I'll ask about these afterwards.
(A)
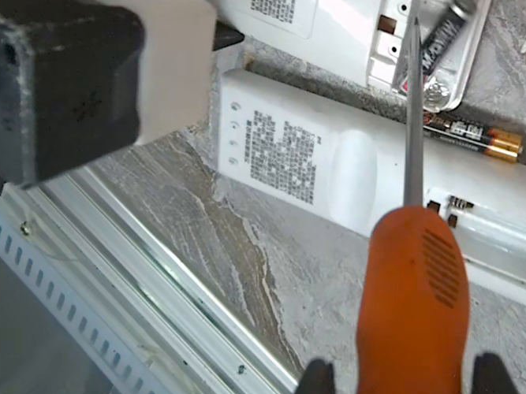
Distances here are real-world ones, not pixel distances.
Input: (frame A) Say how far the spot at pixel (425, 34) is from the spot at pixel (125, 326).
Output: Estimated: 28.3 centimeters.
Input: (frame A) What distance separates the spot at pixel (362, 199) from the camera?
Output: The spot at pixel (362, 199) sits about 21.9 centimeters away.
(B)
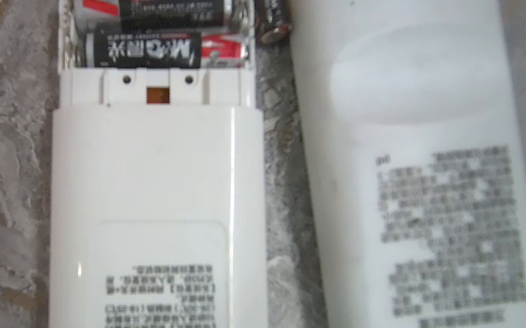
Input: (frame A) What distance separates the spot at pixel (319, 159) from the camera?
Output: I'd say 22.6 centimeters.
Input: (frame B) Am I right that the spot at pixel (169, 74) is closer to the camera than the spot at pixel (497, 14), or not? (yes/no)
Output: yes
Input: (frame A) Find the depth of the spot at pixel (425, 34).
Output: That's 18.2 centimeters.
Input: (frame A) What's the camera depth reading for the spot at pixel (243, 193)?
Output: Depth: 28.7 centimeters.
